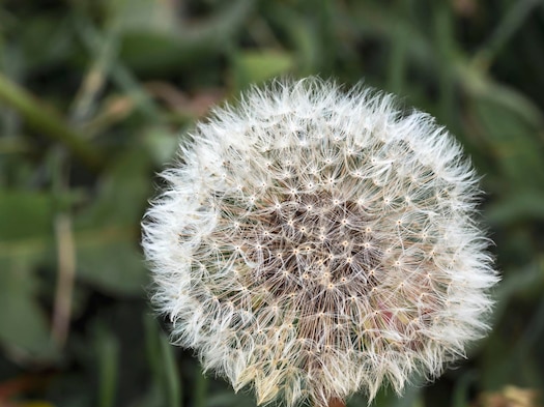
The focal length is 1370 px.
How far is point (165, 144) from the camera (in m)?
0.294
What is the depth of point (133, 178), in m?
0.310
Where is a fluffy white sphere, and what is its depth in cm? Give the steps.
Location: (320, 243)
Endpoints: (149, 209), (494, 281)
Apparent size = √((494 - 149)² + (281 - 209)²) = 352 px
Real size ≈ 5.1 cm
Depth = focal length × real size / apparent size = 1370 × 5.1 / 352 = 19.8 cm
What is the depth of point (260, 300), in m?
0.193
